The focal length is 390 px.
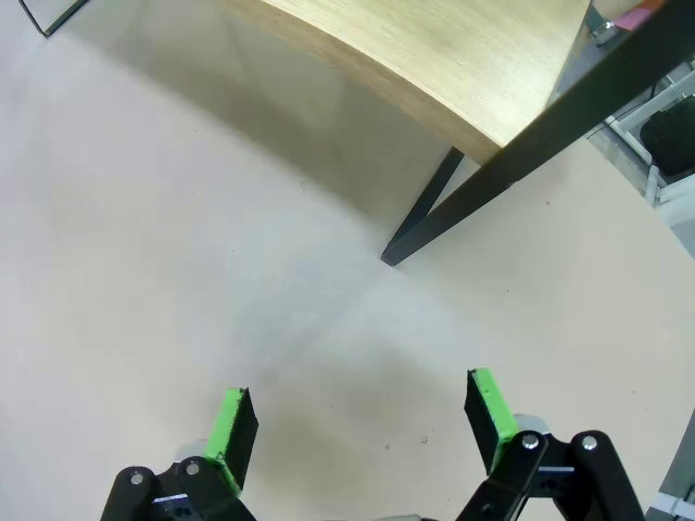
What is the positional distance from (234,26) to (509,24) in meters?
0.257

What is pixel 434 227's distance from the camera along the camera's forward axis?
0.578ft

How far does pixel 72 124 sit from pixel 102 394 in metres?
0.216

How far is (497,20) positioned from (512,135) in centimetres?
5.1

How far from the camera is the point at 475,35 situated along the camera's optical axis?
0.111m

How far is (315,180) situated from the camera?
26.6cm

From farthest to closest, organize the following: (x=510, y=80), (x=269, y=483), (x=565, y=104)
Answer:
(x=269, y=483)
(x=510, y=80)
(x=565, y=104)

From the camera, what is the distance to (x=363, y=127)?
27.6 centimetres

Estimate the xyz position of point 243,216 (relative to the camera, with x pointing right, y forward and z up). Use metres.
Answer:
(-0.070, 0.256, 0.035)

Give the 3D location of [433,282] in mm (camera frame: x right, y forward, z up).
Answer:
(59, 265, -10)

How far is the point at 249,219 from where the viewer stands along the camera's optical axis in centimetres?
25.6

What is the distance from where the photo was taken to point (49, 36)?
25.8cm

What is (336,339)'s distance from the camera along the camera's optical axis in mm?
250

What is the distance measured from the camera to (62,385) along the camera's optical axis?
0.718 feet

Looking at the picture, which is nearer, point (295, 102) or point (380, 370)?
point (380, 370)

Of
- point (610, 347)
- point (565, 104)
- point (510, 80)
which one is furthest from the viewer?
point (610, 347)

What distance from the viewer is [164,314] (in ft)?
0.782

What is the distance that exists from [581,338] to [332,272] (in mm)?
207

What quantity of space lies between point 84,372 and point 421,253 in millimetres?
255

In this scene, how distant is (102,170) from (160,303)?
11.4cm

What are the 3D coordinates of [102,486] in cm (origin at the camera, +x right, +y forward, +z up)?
(-17.8, 21.0, -15.8)

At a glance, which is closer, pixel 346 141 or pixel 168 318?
pixel 168 318

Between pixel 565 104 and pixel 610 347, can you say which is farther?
pixel 610 347
